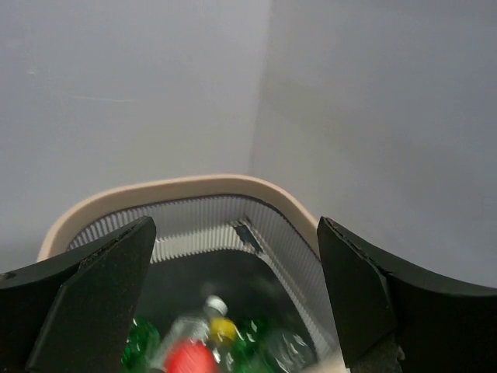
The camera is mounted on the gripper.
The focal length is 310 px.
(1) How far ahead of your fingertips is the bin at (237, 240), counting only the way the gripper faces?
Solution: about 12.6 cm
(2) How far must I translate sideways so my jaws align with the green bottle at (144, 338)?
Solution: left by 11.5 cm
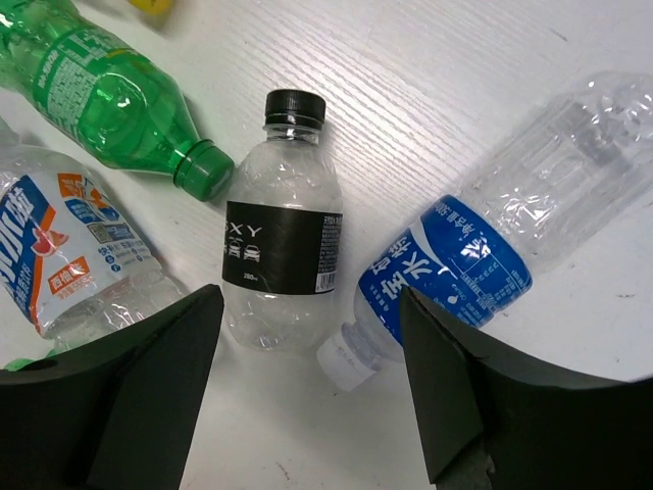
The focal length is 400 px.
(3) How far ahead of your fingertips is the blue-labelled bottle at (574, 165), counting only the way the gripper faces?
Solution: about 10.5 cm
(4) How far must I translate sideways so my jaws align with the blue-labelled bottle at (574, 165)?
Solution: right by 15.1 cm
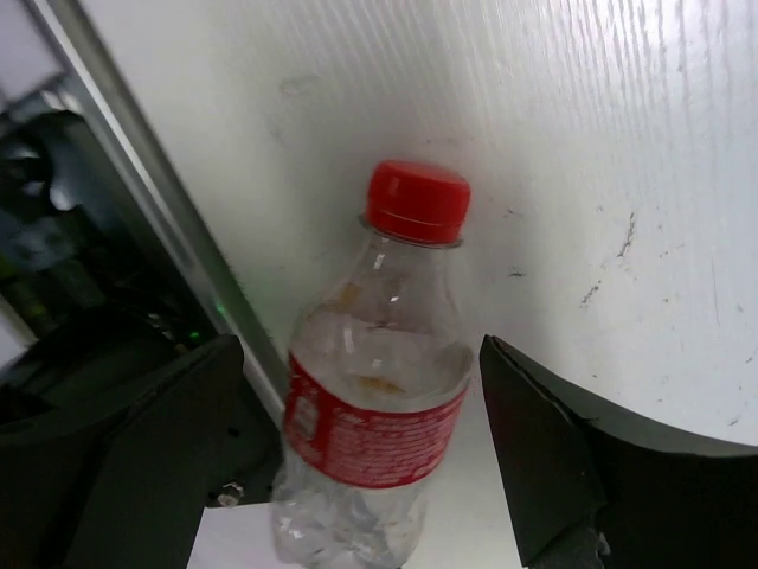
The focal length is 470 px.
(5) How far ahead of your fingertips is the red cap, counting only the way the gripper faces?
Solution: about 1.5 cm
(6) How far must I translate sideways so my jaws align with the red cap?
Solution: right by 1.6 cm
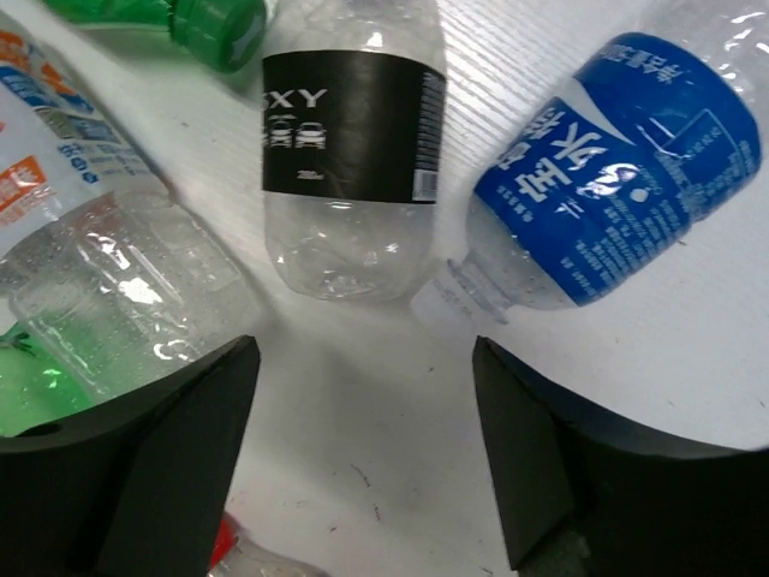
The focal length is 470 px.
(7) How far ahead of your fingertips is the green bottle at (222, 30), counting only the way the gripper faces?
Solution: about 8.3 cm
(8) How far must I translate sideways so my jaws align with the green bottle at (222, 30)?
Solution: left by 4.8 cm
